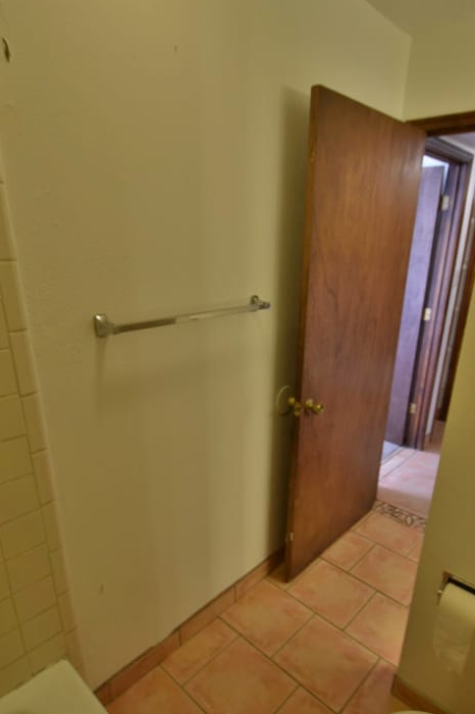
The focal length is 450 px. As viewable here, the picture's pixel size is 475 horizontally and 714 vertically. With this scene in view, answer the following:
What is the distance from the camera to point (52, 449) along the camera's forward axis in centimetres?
108

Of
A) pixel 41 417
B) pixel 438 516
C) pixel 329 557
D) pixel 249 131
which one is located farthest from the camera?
pixel 329 557

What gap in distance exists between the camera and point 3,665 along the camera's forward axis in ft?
3.26

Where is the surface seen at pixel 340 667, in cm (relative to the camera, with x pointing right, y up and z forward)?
(37, -112, 149)

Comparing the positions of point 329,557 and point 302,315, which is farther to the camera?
point 329,557

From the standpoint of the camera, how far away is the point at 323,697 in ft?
4.54

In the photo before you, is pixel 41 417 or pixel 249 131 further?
pixel 249 131

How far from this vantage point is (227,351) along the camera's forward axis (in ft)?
4.92

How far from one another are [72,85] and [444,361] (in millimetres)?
3077

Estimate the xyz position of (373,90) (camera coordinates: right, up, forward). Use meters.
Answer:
(0.54, 1.05, 1.89)

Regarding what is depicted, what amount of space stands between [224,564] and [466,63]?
2.20 meters

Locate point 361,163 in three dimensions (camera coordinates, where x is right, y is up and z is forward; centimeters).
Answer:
(45, 69, 169)

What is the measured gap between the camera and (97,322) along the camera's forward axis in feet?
3.65

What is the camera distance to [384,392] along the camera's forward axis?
2.25 metres

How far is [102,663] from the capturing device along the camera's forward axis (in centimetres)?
132

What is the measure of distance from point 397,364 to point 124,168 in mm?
2488

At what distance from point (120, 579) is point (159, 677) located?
467 millimetres

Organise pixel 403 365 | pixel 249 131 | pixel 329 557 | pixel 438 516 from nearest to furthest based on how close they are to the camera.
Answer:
pixel 438 516 < pixel 249 131 < pixel 329 557 < pixel 403 365

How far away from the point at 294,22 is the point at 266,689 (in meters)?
2.17

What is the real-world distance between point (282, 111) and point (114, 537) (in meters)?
1.43

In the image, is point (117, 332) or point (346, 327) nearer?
point (117, 332)

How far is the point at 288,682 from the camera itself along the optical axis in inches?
56.4

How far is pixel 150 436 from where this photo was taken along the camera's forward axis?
51.4 inches
